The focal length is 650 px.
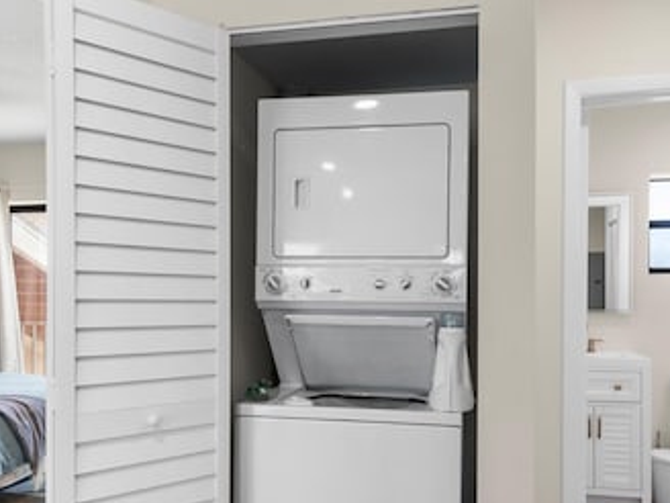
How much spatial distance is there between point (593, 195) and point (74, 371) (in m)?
3.54

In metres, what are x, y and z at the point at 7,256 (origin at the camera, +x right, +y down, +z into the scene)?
(-2.85, 0.06, 5.86)

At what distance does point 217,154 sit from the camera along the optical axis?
198 centimetres

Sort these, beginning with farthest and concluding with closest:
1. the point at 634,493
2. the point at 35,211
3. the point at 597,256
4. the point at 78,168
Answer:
the point at 35,211, the point at 597,256, the point at 634,493, the point at 78,168

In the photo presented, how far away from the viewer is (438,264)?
6.39ft

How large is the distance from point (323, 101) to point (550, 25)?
1.24 meters

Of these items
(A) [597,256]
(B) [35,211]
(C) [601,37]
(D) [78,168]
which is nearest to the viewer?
(D) [78,168]

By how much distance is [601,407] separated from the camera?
360cm

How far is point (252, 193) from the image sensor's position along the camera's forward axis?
257 cm

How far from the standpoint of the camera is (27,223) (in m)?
6.13

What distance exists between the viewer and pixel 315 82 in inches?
121

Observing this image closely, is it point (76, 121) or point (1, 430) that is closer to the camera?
point (76, 121)

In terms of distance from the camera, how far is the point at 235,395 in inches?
87.2

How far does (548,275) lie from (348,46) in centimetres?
125

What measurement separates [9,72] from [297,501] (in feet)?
11.1

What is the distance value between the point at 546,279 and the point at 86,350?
1844mm

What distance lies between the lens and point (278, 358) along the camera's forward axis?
2.28 metres

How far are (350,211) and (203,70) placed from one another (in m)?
0.60

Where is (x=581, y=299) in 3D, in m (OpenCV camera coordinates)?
(1.05, 0.21, 2.68)

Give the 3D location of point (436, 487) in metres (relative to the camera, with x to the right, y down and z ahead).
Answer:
(0.30, 0.70, 1.83)

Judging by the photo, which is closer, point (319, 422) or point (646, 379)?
point (319, 422)

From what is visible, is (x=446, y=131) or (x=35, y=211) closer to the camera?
(x=446, y=131)

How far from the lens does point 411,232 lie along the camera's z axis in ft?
6.52
